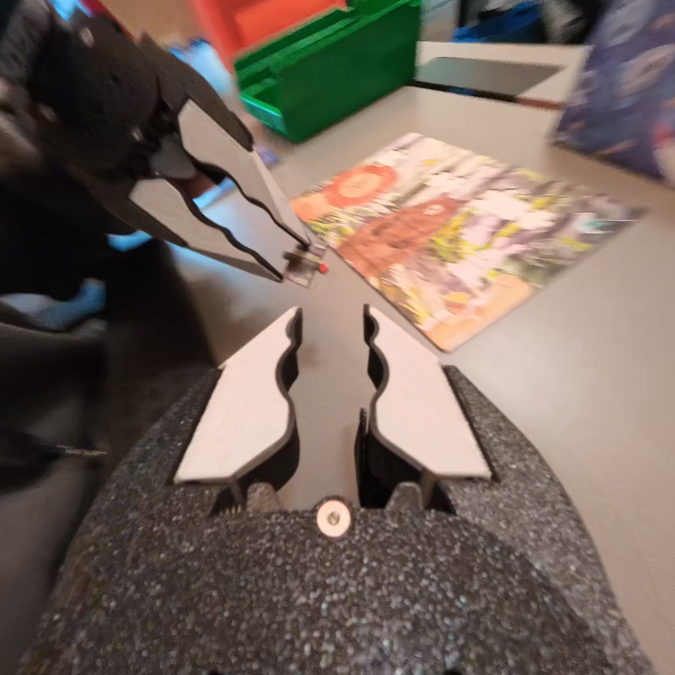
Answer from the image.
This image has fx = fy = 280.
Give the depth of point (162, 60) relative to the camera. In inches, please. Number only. 6.1
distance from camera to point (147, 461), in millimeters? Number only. 65
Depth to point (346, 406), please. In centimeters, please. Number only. 21.0
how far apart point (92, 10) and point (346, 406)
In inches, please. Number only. 57.6
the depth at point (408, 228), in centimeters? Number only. 30.0
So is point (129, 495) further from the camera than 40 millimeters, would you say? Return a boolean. true
